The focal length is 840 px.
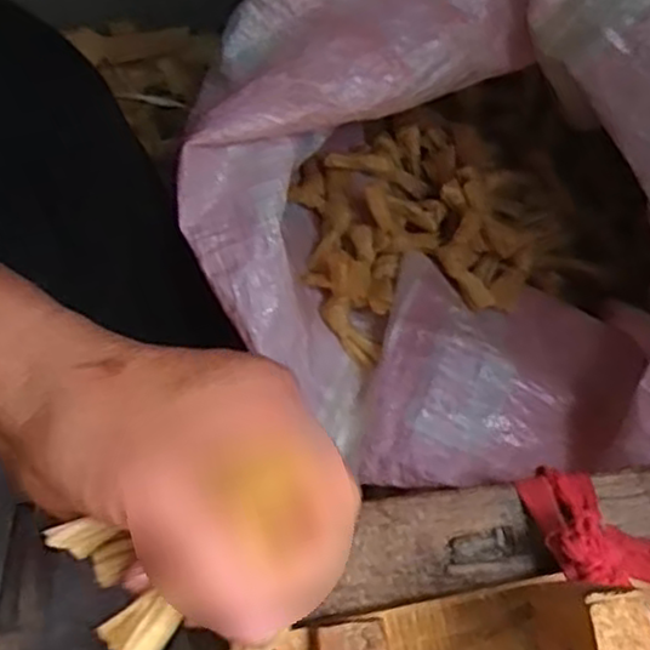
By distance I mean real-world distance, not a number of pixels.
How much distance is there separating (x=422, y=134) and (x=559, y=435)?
0.775ft

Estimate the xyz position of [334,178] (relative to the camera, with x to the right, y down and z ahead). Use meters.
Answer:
(0.006, -0.096, 0.550)

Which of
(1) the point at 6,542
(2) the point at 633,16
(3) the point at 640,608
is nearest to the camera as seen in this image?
(3) the point at 640,608

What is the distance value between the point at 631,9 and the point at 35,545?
608mm

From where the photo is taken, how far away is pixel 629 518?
14.79 inches

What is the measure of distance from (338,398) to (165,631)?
271mm

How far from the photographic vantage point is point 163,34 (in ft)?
2.60

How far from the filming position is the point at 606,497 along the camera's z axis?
1.235ft

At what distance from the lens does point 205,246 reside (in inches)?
18.19

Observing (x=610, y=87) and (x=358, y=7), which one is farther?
(x=358, y=7)

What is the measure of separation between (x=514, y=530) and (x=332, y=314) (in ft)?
0.64

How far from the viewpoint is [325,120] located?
0.45m

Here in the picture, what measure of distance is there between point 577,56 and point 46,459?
328 mm

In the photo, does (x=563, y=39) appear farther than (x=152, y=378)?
Yes

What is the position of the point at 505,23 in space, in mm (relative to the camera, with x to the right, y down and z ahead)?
(102, -172, 463)

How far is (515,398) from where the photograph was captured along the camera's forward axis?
480mm

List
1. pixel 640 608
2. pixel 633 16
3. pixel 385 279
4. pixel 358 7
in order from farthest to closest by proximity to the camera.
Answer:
pixel 385 279 > pixel 358 7 > pixel 633 16 > pixel 640 608

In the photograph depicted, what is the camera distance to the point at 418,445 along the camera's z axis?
1.500ft

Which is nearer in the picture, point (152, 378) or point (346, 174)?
point (152, 378)

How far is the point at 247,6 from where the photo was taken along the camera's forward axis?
0.47 meters

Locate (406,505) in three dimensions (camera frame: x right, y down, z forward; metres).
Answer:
(0.038, 0.082, 0.385)

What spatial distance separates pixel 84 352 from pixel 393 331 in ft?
0.88

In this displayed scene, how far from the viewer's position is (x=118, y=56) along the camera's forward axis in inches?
30.65
